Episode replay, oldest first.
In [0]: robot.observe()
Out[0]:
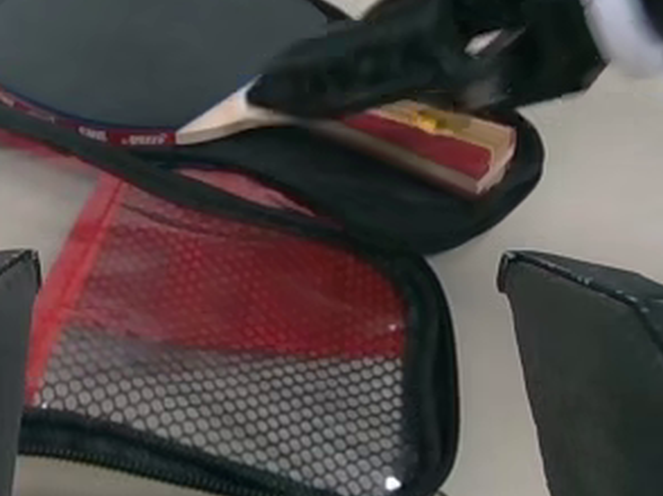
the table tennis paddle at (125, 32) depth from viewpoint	0.404 metres
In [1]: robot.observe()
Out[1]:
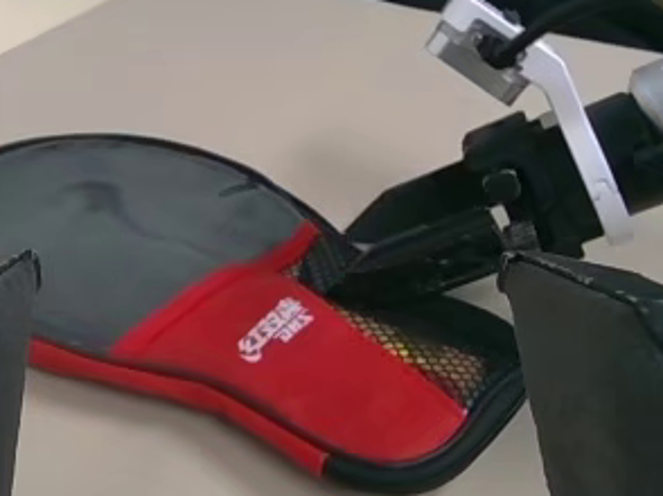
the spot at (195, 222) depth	0.432 metres
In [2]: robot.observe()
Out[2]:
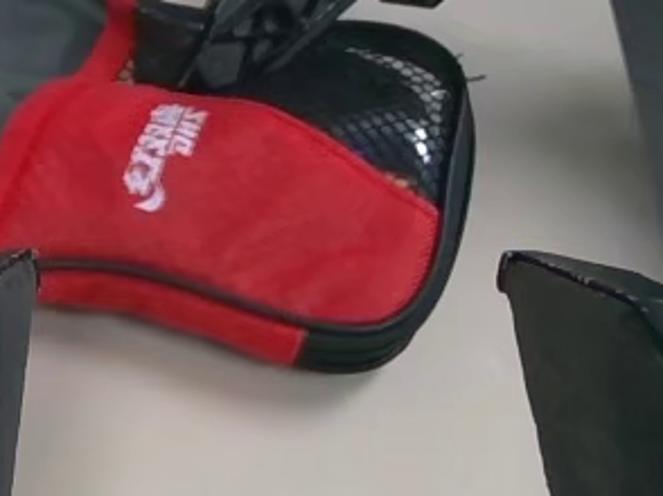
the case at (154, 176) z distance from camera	0.237 metres
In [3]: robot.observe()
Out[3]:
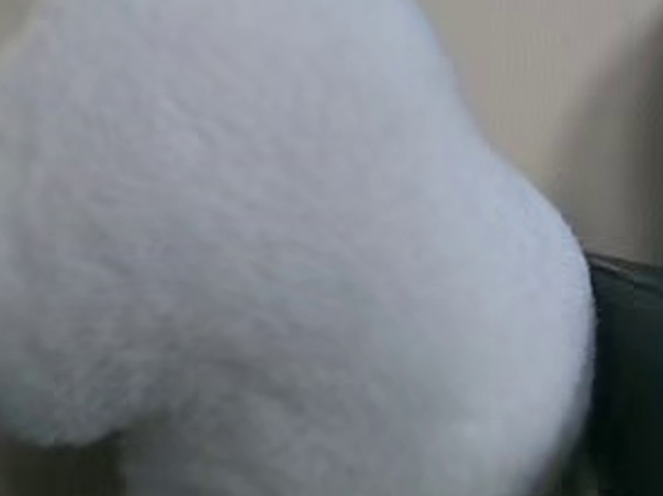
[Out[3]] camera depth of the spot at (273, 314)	0.070 metres
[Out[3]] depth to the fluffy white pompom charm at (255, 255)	0.069 metres
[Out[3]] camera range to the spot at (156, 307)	0.069 metres
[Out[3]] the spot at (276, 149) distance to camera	0.071 metres
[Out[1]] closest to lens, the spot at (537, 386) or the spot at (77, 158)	The spot at (537, 386)
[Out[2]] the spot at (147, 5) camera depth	0.274 metres
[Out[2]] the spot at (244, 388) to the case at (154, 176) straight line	0.062 metres
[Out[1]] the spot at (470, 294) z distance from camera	0.408 metres
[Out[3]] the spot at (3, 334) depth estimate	0.070 metres
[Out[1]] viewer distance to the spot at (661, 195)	0.349 metres
